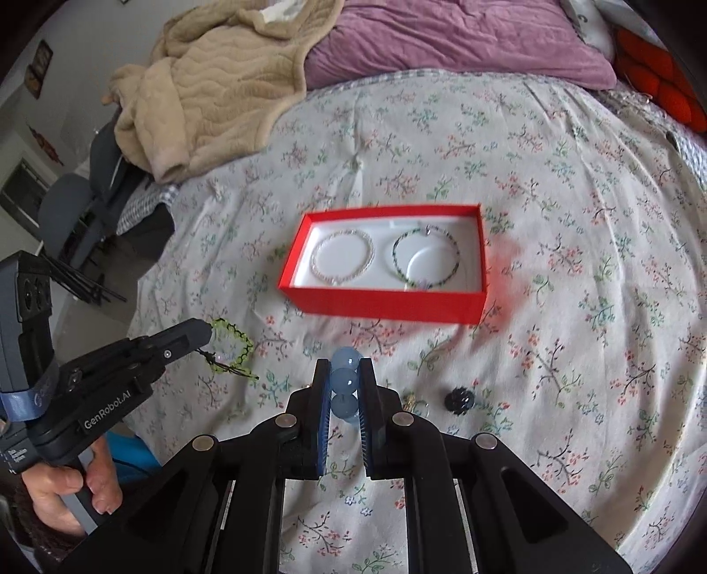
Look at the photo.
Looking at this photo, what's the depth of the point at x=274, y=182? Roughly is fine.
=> 42 cm
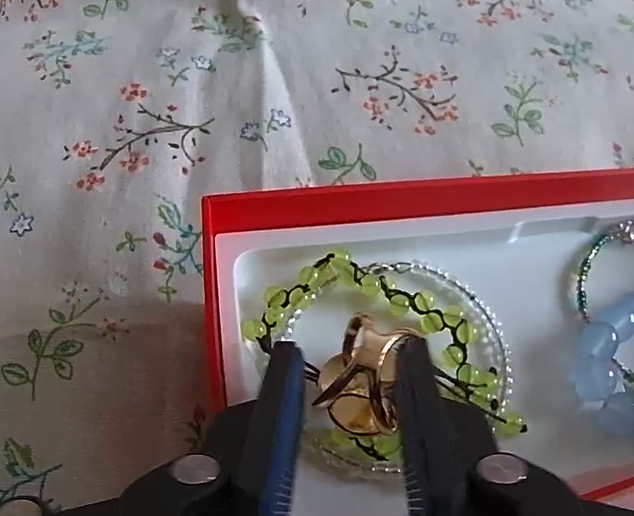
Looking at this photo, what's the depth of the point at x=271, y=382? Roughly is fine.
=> 11 cm
